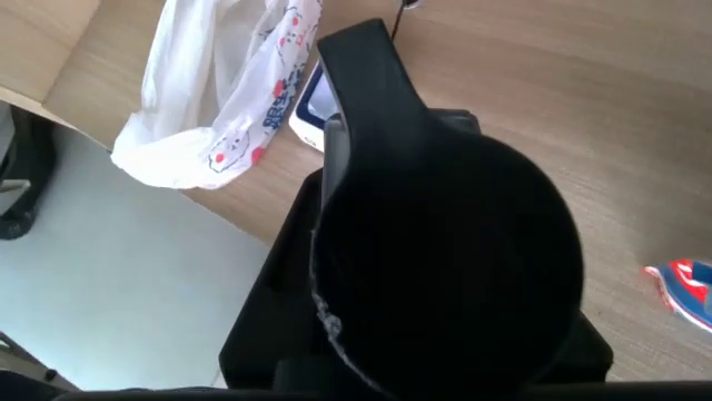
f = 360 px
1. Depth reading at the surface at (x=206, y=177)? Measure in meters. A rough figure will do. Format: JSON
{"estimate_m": 0.5}
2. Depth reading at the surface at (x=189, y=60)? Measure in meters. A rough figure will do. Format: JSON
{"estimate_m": 0.5}
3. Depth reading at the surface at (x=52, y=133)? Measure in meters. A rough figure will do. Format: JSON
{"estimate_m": 1.7}
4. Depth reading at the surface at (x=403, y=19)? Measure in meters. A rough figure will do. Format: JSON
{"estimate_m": 0.5}
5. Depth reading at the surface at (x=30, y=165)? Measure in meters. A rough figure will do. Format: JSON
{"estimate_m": 1.6}
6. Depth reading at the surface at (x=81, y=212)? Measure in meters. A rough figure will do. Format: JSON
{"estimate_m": 1.6}
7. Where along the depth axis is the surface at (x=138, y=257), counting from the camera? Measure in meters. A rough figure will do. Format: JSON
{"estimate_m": 1.5}
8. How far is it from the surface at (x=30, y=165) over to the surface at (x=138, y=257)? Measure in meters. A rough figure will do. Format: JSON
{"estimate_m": 0.7}
